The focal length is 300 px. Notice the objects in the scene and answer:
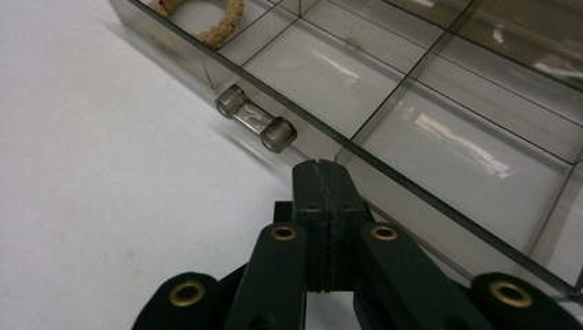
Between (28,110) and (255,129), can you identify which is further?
(28,110)

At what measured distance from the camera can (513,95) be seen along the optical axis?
5.52 inches

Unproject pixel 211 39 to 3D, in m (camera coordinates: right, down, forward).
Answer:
(-0.040, -0.062, 0.148)

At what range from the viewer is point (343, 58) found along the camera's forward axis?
0.502ft

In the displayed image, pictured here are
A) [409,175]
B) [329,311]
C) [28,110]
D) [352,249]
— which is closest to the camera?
[352,249]

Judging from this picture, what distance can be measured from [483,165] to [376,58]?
72 millimetres

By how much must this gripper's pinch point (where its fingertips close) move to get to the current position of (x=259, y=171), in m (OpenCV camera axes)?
(-0.022, -0.004, 0.012)

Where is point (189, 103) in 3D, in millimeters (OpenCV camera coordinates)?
(-48, -29, 142)

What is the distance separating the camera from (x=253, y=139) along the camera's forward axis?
0.132 metres

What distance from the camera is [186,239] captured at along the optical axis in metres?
0.111

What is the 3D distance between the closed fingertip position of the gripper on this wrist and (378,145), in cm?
3.7

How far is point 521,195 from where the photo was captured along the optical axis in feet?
0.384

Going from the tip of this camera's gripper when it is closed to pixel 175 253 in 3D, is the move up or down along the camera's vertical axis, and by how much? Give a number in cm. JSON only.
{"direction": "down", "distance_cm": 2.6}

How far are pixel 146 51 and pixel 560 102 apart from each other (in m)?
0.206

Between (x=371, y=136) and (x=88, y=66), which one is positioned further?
(x=88, y=66)

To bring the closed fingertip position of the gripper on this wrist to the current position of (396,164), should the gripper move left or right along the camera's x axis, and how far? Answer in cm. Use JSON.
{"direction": "right", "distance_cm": 3.5}

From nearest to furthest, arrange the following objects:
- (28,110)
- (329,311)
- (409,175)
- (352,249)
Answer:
(352,249) → (329,311) → (409,175) → (28,110)

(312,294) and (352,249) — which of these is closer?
(352,249)

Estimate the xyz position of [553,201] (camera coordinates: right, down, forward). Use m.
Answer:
(0.102, 0.014, 0.116)

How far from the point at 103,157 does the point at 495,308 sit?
0.468 feet

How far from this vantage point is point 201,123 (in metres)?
0.136

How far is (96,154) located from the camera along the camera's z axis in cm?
13.0

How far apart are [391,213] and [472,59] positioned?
0.098 metres

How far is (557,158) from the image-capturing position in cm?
12.4

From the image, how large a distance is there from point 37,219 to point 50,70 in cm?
8.3

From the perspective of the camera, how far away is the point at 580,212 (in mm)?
114

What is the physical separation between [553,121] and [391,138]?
0.244 feet
